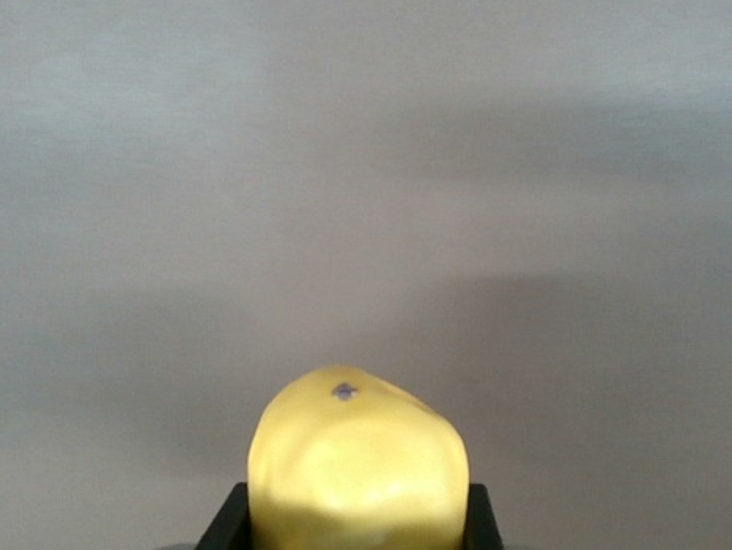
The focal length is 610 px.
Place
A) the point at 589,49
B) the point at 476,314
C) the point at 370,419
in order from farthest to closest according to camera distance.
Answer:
the point at 476,314 > the point at 589,49 > the point at 370,419

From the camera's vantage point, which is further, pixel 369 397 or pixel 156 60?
pixel 156 60

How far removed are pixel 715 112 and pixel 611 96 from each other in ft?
0.144

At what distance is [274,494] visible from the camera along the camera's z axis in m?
0.135

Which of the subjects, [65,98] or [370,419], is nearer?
[370,419]

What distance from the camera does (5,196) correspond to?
0.876ft

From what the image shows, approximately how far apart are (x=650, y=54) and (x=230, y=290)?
20.0cm

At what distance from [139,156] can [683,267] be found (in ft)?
0.782

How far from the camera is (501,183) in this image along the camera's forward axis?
0.841 ft

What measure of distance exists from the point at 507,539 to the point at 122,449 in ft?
0.642

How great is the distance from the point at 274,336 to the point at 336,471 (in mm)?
151

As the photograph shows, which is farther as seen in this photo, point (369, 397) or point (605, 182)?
point (605, 182)

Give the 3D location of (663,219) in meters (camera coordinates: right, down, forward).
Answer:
(0.128, -0.024, 0.257)

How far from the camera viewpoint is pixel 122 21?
0.248 metres

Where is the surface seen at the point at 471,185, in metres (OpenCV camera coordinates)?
(0.044, -0.037, 0.257)

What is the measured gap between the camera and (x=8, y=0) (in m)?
0.248

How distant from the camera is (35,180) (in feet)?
0.869

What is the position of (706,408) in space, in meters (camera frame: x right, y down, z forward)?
(0.162, 0.064, 0.278)

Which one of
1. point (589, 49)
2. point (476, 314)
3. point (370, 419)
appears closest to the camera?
point (370, 419)

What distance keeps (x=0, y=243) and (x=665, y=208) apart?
287mm

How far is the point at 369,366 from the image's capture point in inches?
10.96

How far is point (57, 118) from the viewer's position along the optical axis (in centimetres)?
25.8

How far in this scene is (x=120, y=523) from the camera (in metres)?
0.304
